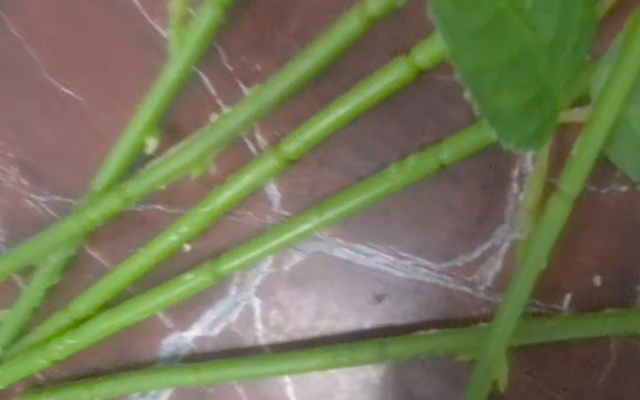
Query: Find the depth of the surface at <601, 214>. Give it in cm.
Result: I'd estimate 10.6 centimeters.
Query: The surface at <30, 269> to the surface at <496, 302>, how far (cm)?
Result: Looks like 12.8 centimeters.
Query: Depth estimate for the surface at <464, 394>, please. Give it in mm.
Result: Somewhere near 118 millimeters.
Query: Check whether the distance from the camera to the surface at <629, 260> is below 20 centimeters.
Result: yes
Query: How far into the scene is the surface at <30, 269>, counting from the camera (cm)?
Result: 16.4 centimeters or so.
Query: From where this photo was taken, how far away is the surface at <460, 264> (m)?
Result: Close to 0.118 meters.
